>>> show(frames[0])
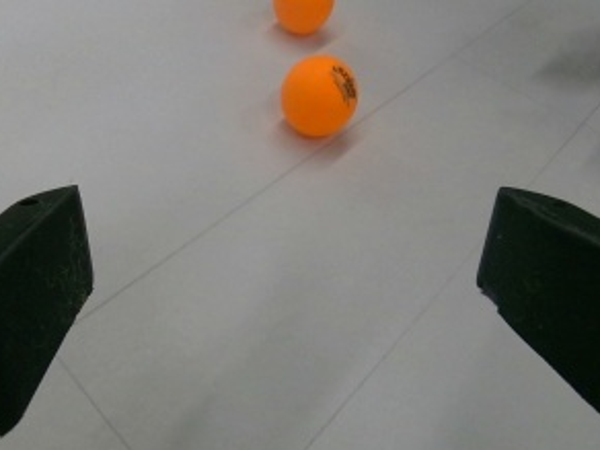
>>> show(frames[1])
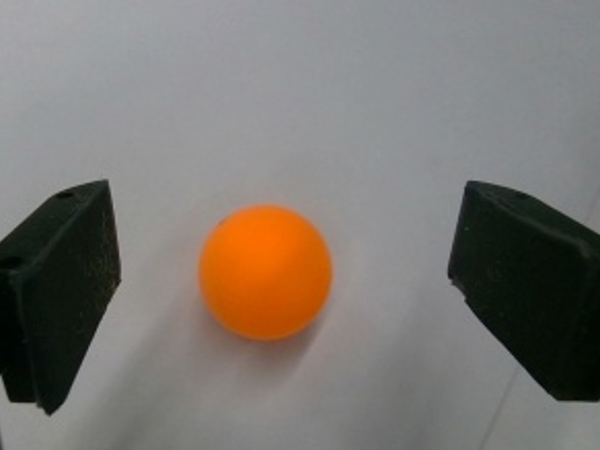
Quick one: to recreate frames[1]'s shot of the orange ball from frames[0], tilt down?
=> no
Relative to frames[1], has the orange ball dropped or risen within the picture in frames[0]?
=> risen
